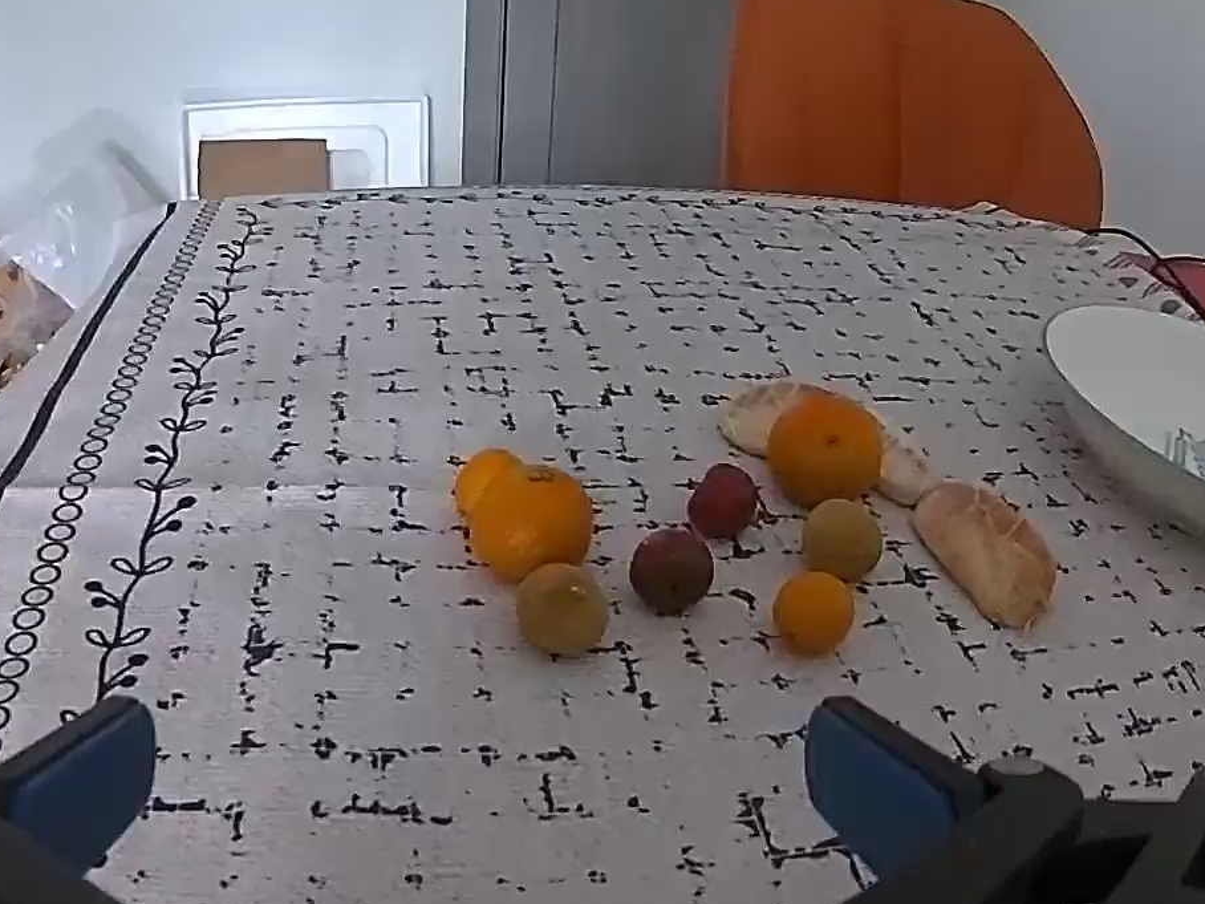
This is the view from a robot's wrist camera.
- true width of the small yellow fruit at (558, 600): 26 millimetres
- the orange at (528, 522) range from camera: 303 millimetres
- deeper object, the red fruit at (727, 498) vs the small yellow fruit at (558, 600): the red fruit
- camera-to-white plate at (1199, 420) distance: 415 millimetres
